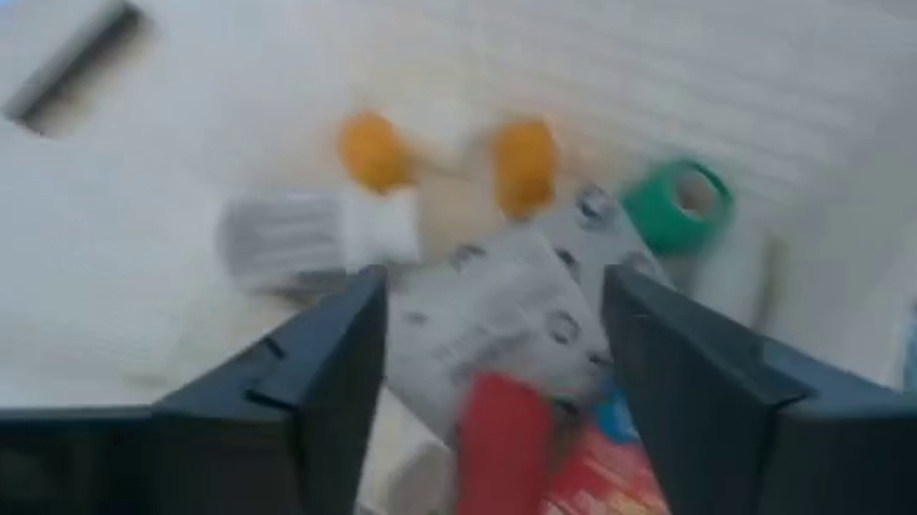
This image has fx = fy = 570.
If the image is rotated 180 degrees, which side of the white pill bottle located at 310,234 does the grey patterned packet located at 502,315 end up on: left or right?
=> left
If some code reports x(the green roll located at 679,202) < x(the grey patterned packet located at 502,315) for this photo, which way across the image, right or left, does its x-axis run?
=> left
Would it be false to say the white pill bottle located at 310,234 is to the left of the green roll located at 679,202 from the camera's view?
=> no
